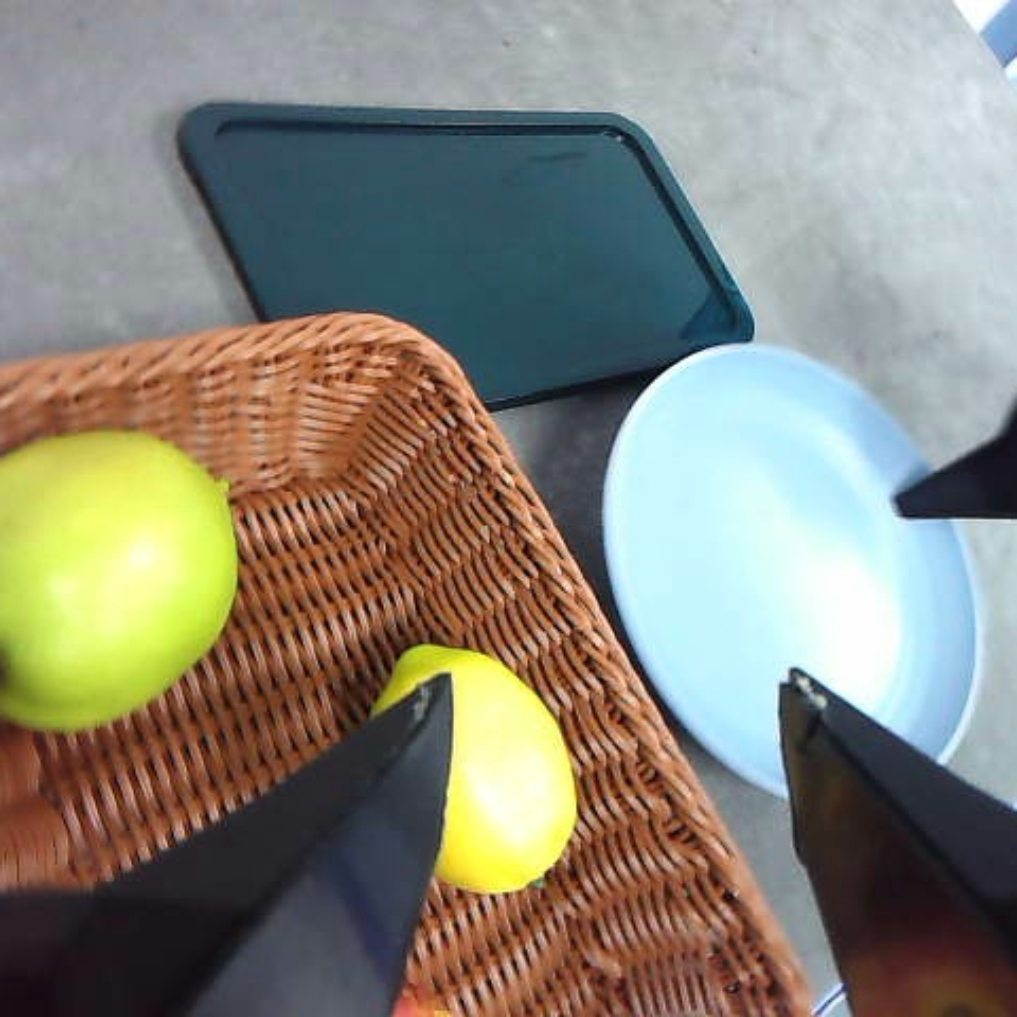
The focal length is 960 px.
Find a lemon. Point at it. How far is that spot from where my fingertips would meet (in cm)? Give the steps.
Where the fingertips would meet: pixel (619, 704), depth ≈ 13.3 cm
Lemon: pixel (486, 776), depth ≈ 28.0 cm
Forward = object depth − fingertip depth = 28.0 − 13.3 = 14.7 cm
Right of the fingertips ≈ -3.9 cm
Down from the fingertips ≈ 5.1 cm
Distance = √(forward² + right² + down²) = √(14.7² + (-3.9)² + 5.1²) = 16.0 cm
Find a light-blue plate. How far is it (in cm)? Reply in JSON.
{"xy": [772, 571], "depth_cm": 47.3}
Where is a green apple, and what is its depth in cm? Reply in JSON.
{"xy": [75, 575], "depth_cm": 23.5}
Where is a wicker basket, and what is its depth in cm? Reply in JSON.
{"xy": [200, 380], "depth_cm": 30.1}
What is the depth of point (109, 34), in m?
0.417
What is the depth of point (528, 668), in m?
0.337
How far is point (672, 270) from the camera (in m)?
0.539
